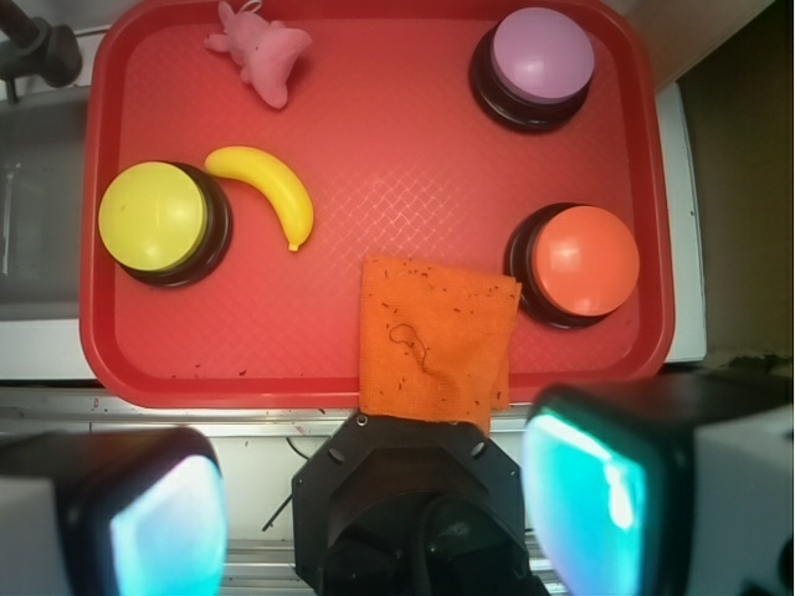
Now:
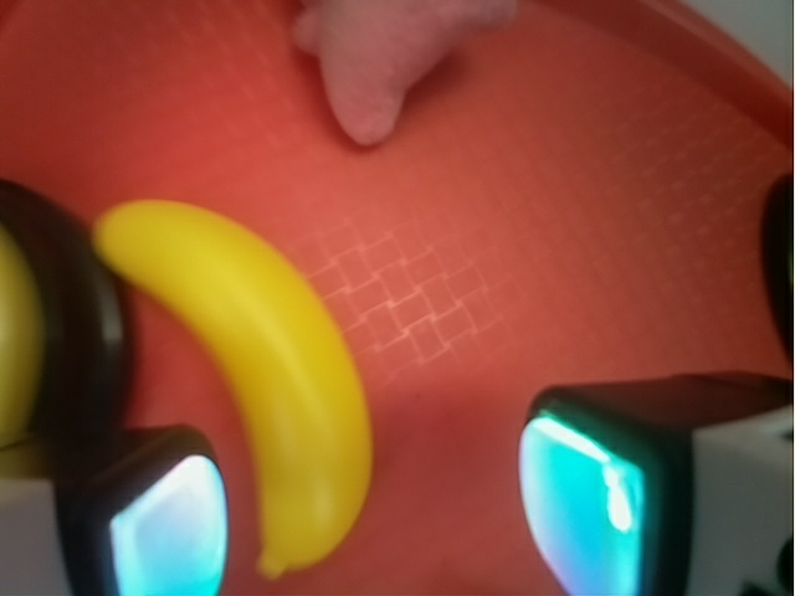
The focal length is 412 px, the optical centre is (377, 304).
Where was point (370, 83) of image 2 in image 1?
[271, 87]
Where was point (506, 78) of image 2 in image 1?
[328, 60]
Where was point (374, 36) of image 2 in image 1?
[266, 72]
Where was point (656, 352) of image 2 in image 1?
[423, 147]
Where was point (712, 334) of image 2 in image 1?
[452, 131]
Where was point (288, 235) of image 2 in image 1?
[264, 150]
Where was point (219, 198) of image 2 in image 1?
[236, 145]
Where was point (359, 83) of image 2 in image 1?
[268, 88]
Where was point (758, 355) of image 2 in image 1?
[482, 133]
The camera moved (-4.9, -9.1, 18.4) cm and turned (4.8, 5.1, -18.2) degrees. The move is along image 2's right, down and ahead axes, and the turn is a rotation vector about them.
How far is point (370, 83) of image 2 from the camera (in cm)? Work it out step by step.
In image 1: (271, 87)
Lens distortion: small
Without the rotation = (271, 87) rotated by (-4.8, -5.1, 18.2) degrees = (304, 98)
Disparity in x = 304 - 370 = -66 px
Pixels from centre = 304 - 377 = -73 px
Depth = (focal length × move right - pixels from centre × move ahead) / disparity = (412 × (-4.9) - (-73) × 18.4) / (-66) = (-2018.8 - (-1343.2)) / (-66) = -675.6 / (-66) = 10.2 cm
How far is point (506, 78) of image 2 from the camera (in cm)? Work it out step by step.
In image 1: (328, 60)
Lens distortion: small
Without the rotation = (328, 60) rotated by (-4.8, -5.1, 18.2) degrees = (365, 94)
Disparity in x = 365 - 506 = -141 px
Pixels from centre = 365 - 377 = -12 px
Depth = (focal length × move right - pixels from centre × move ahead) / disparity = (412 × (-4.9) - (-12) × 18.4) / (-141) = (-2018.8 - (-220.8)) / (-141) = -1798 / (-141) = 12.8 cm
